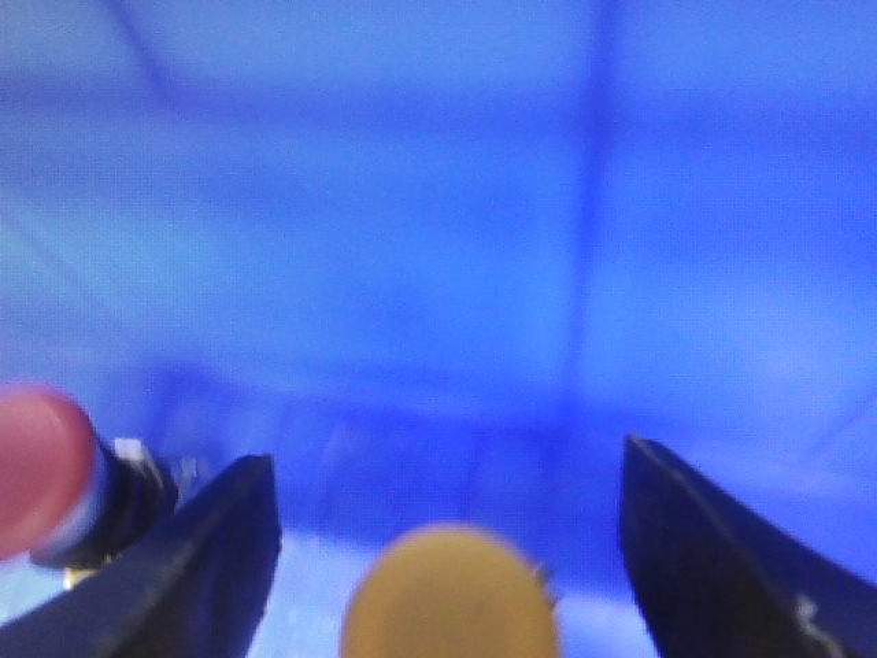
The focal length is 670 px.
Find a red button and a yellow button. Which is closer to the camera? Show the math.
Red button: at (47, 432), depth ≈ 14.4 cm
Yellow button: at (448, 592), depth ≈ 11.8 cm
Compare the depths: 11.8 < 14.4
Closer: yellow button
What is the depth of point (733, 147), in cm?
8.8
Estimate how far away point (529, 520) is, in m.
0.19
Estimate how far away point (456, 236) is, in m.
0.12
